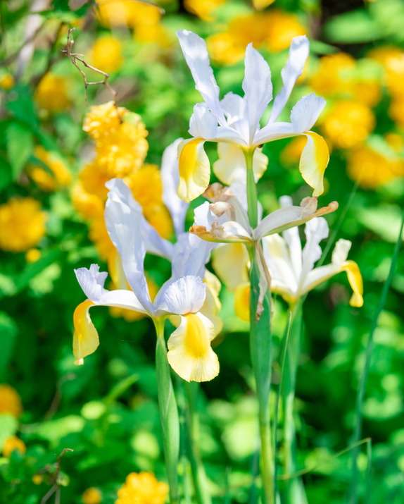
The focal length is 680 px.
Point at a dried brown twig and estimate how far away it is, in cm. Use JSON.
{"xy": [78, 58], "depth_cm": 38.2}
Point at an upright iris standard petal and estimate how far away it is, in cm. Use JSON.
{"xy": [256, 87], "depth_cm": 34.7}
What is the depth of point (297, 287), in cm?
39.8
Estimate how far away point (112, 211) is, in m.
0.349
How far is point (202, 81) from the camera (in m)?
0.347
